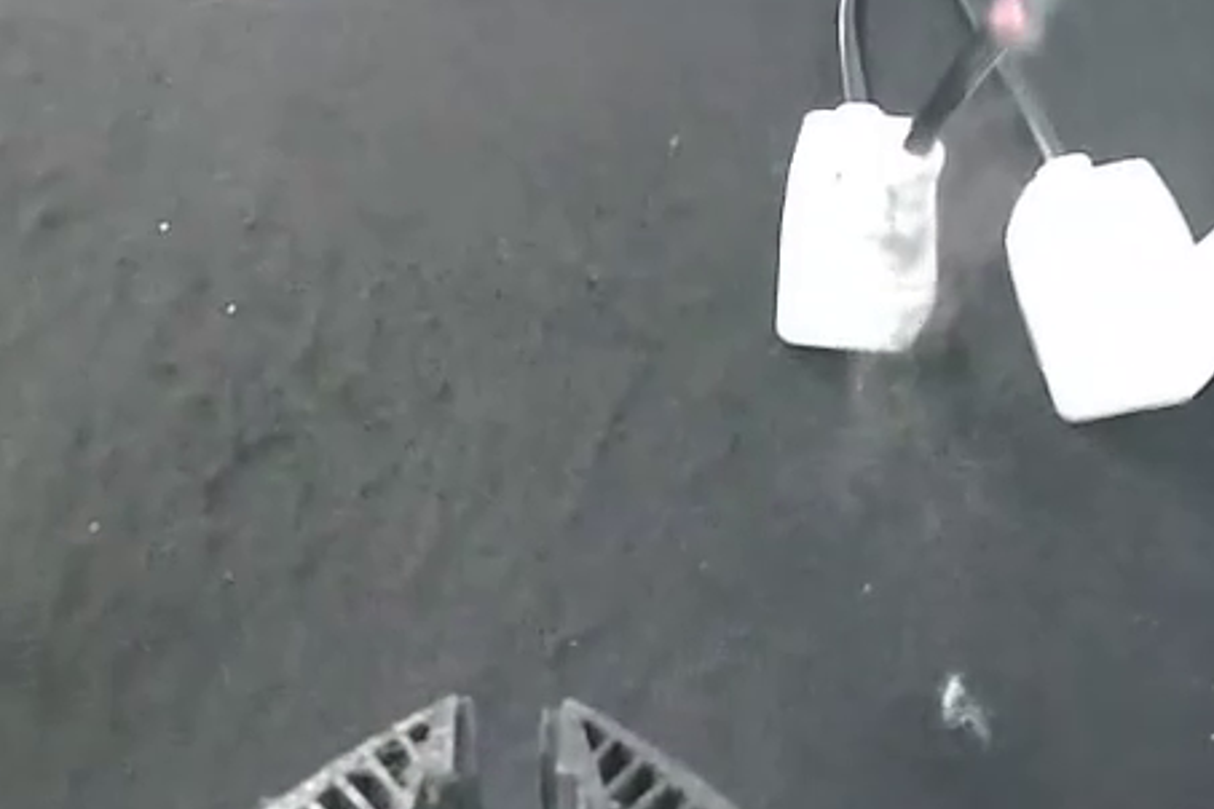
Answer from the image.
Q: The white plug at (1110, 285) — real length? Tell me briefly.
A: Physically, the white plug at (1110, 285) is about 5.7 cm in length.
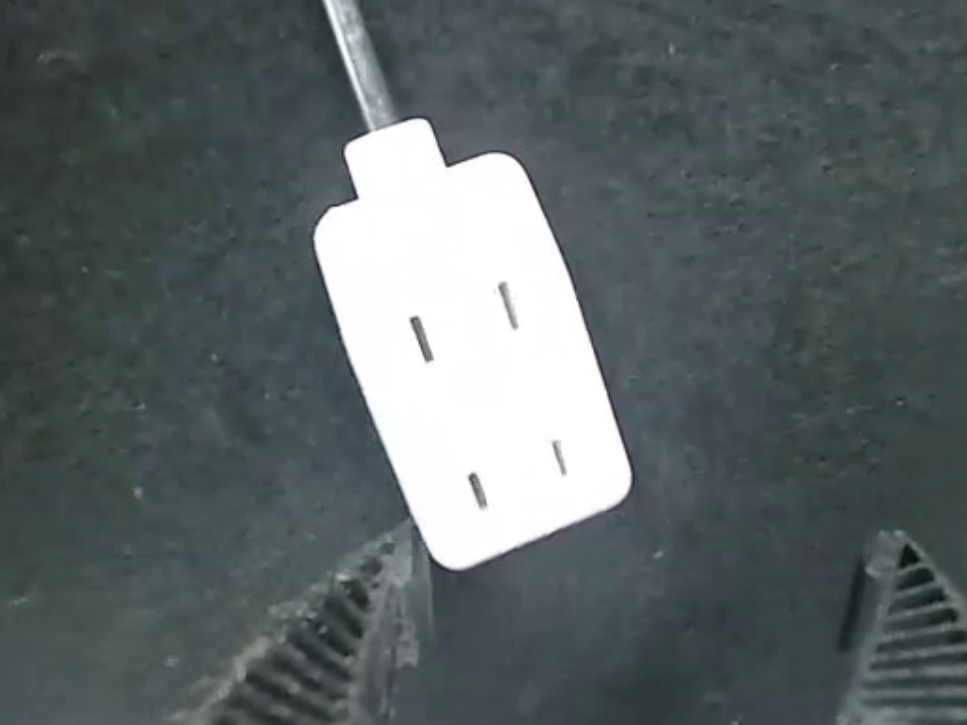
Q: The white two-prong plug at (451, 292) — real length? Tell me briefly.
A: Physically, the white two-prong plug at (451, 292) is about 5.9 cm in length.
